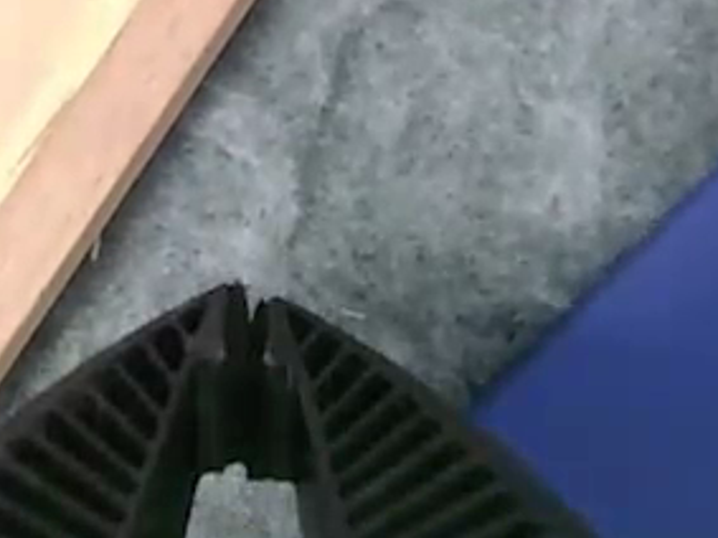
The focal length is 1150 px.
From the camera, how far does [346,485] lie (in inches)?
3.82

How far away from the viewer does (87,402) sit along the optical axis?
10.4 centimetres

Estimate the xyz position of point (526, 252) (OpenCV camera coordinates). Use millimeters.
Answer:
(21, -2, 145)

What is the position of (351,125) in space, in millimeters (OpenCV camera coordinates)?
(-1, -17, 139)

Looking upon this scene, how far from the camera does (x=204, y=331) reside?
0.374 feet

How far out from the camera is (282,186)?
13.9 cm

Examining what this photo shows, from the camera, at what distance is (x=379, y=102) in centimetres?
14.1

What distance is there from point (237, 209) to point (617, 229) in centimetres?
4.7

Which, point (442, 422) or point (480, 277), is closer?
point (442, 422)

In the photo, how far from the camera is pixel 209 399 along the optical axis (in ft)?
0.36

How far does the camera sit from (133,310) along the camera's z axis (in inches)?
5.60

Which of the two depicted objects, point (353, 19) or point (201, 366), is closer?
point (201, 366)

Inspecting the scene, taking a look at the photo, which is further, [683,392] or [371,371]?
[683,392]

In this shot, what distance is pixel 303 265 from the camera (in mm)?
139

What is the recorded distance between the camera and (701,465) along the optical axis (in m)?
0.14

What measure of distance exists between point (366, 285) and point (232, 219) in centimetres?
1.9

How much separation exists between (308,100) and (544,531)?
65 mm

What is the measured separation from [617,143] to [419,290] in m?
0.03

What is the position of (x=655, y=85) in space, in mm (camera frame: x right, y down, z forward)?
(37, -23, 145)

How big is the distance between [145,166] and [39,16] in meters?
0.02

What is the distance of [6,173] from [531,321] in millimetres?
67
